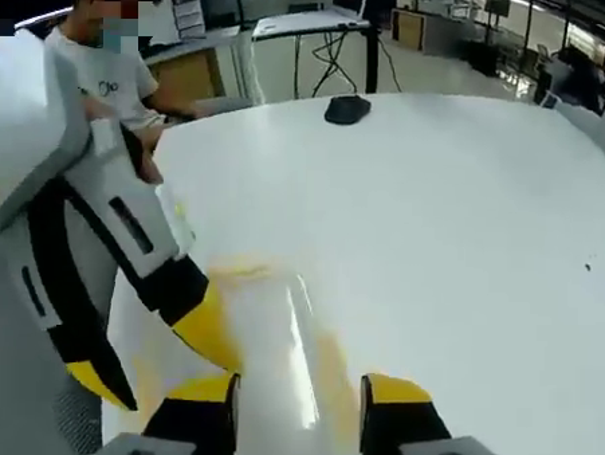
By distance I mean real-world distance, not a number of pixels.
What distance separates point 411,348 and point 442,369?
0.113 ft

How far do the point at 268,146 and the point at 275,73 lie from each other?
2.587 m

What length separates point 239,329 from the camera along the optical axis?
0.229m

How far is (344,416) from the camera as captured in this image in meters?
0.177

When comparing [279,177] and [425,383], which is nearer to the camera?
[425,383]

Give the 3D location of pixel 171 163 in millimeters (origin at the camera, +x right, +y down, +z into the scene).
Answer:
(-211, -105, 414)

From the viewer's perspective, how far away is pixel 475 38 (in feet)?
10.096

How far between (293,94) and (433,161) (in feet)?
6.849

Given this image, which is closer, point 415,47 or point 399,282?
point 399,282

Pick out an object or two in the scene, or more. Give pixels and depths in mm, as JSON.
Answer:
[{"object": "table", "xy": [507, 244], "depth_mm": 272}, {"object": "container", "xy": [266, 318], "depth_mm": 236}]

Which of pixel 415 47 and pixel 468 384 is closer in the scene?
pixel 468 384

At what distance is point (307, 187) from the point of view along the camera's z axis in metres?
0.349

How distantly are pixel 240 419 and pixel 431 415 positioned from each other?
169mm

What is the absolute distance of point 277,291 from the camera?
0.254m

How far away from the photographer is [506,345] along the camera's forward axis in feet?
0.643

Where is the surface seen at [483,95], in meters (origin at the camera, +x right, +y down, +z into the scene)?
(1.946, -1.420, 2.337)

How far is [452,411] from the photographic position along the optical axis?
167 millimetres

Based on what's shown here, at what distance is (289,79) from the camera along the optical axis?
7.944 ft
